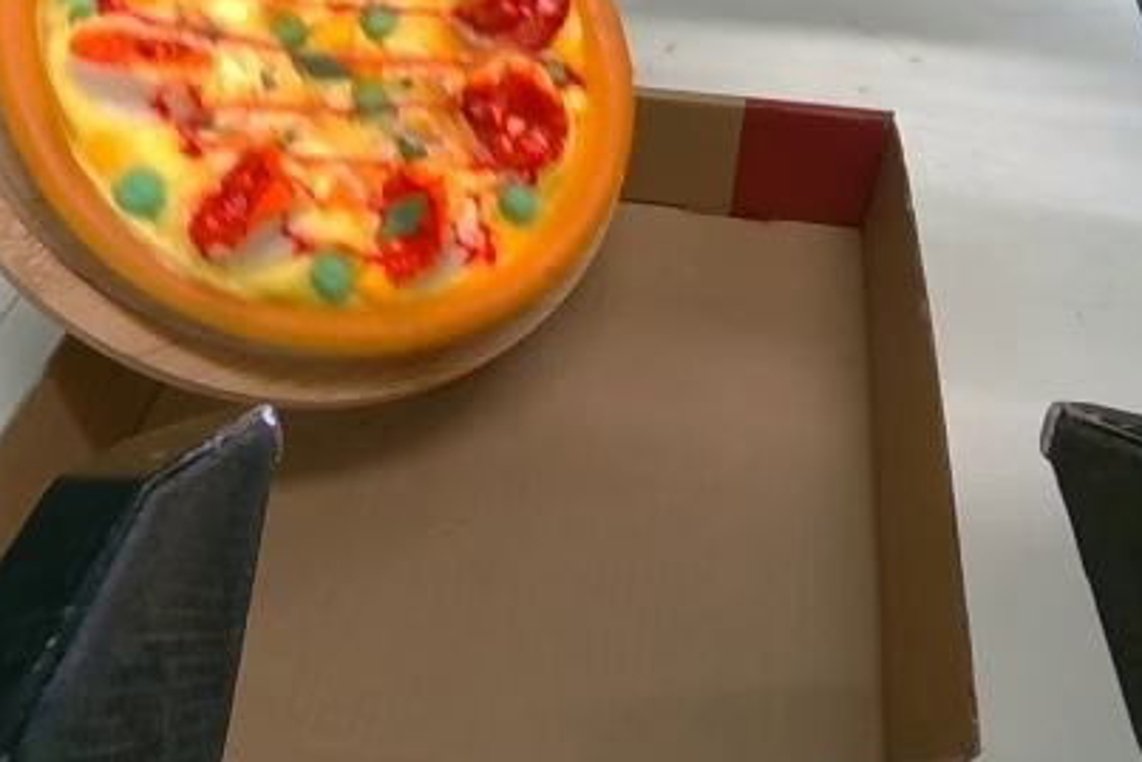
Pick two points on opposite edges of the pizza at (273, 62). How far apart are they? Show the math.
Actual span ≈ 13.9 cm
Edge pixels: (43, 62), (585, 62)
Span in the image = 585 − 43 = 542 px
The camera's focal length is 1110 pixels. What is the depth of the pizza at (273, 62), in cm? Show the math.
Depth = focal length × actual span ÷ span in the image = 1110 × 13.9 ÷ 542 = 28.5 cm
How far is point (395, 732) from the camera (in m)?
0.247
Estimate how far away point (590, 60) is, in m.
0.314
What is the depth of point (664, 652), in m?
0.262
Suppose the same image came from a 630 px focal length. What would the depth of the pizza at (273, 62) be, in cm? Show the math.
Depth = focal length × actual span ÷ span in the image = 630 × 13.9 ÷ 542 = 16.2 cm
